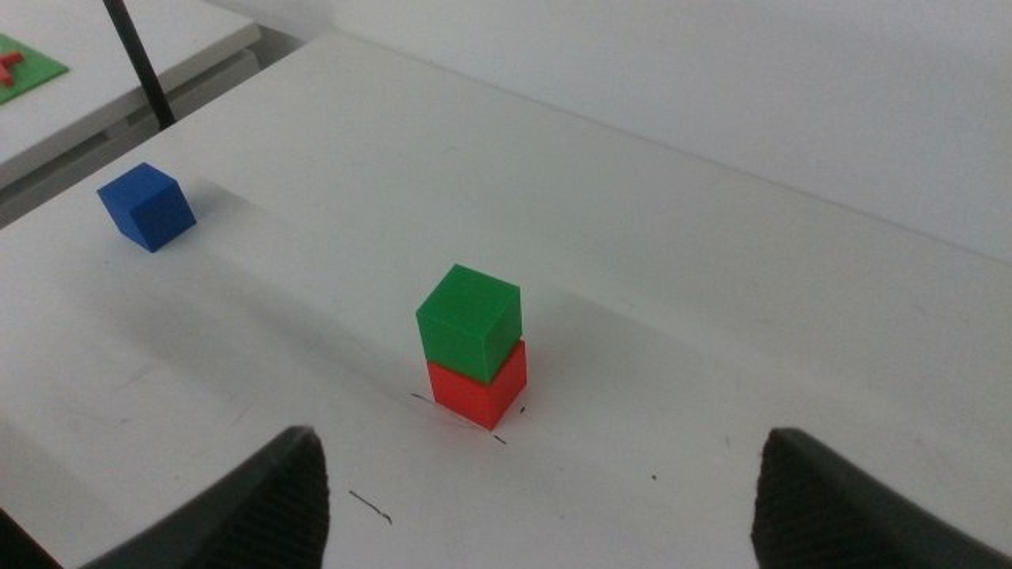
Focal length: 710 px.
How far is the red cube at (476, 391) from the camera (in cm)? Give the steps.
True span: about 6.7 cm
Opposite edges: (436, 401), (526, 380)
Apparent span = sqrt((526 - 436)^2 + (401 - 380)^2) = 92 px
Depth = focal length * true span / apparent span = 710 * 6.7 / 92 = 51.7 cm
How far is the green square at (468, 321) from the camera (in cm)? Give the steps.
True span: about 6.8 cm
Opposite edges: (424, 303), (516, 341)
Apparent span = sqrt((516 - 424)^2 + (341 - 303)^2) = 100 px
Depth = focal length * true span / apparent span = 710 * 6.8 / 100 = 48.3 cm
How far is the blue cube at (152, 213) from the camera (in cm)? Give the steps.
True span: about 6.8 cm
Opposite edges: (127, 172), (169, 241)
Apparent span = sqrt((169 - 127)^2 + (241 - 172)^2) = 81 px
Depth = focal length * true span / apparent span = 710 * 6.8 / 81 = 59.6 cm
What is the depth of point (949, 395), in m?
0.515
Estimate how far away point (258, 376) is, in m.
0.550
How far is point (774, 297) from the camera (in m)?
0.588
